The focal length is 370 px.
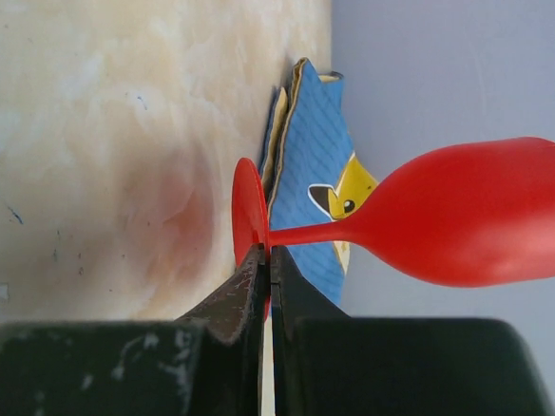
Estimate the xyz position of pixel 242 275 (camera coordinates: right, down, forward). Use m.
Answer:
(-0.010, 0.020, 0.113)

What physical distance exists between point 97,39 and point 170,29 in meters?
0.043

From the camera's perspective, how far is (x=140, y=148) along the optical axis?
15.2 centimetres

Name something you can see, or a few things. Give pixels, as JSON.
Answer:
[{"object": "upright red wine glass", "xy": [451, 216]}]

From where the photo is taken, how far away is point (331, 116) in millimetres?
328

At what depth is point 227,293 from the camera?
9.8 centimetres

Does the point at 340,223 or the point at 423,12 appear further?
the point at 423,12

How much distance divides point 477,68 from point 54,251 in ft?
1.475

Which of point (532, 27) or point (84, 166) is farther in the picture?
point (532, 27)

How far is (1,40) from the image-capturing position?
0.334ft

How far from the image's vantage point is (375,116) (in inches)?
18.30

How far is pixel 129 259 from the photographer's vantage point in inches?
5.95

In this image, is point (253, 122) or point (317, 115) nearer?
point (253, 122)

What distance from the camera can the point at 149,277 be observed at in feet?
0.533

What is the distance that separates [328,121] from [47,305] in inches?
10.21

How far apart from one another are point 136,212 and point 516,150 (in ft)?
0.601

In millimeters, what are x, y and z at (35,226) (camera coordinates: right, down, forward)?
(-74, 6, 114)

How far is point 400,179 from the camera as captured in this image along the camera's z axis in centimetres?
18.3
